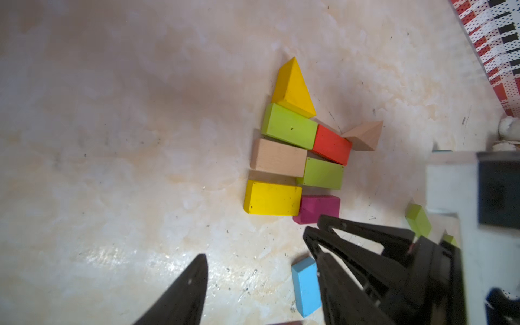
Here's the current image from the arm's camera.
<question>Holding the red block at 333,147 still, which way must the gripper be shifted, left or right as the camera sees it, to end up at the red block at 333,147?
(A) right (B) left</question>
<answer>A</answer>
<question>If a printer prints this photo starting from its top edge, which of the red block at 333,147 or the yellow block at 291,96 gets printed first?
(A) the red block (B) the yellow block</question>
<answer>B</answer>
